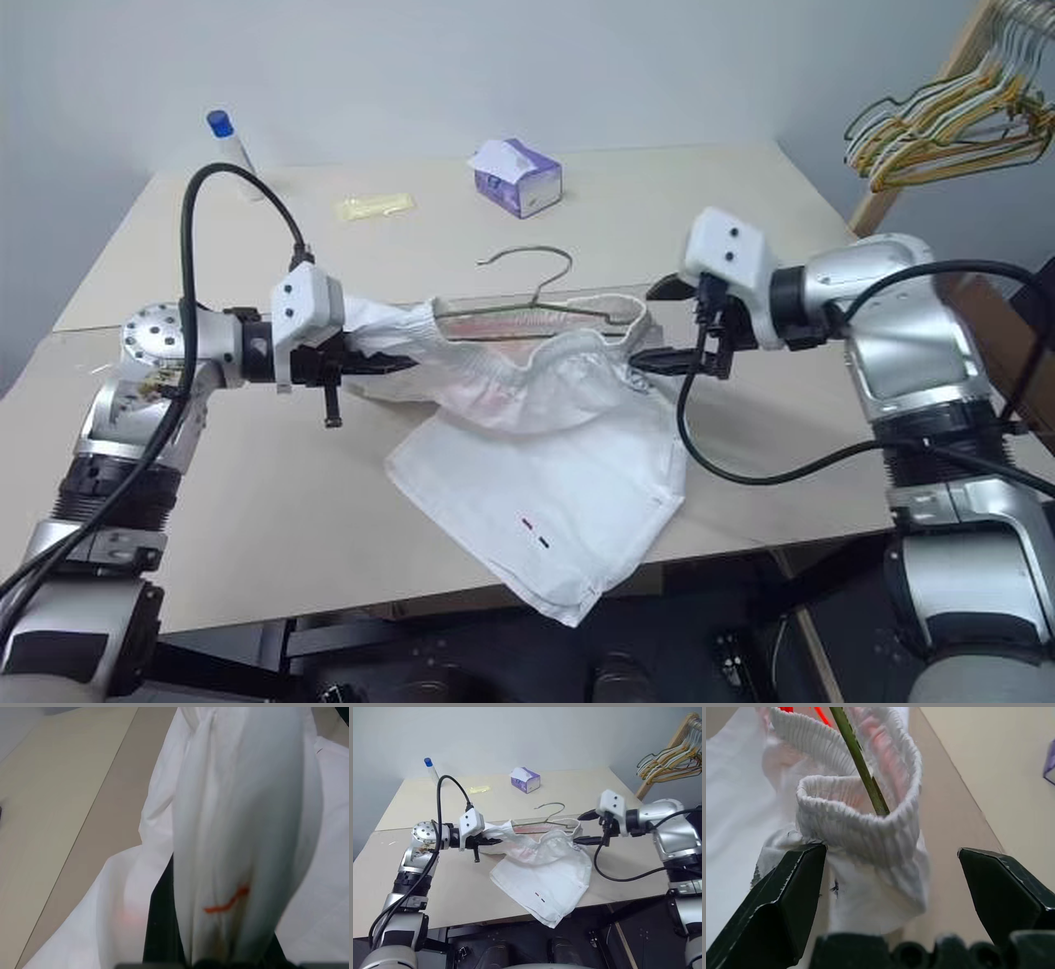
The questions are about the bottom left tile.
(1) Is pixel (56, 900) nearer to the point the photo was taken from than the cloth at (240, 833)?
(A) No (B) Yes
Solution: A
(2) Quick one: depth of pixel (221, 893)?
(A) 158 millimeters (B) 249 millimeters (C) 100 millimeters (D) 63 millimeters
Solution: D
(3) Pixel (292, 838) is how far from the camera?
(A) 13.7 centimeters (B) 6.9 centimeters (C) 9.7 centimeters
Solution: B
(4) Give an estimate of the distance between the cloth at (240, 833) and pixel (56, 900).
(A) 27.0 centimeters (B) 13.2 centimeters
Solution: A
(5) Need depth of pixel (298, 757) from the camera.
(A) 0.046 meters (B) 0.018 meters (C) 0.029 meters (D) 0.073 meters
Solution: D
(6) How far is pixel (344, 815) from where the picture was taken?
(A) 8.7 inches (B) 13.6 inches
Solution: A
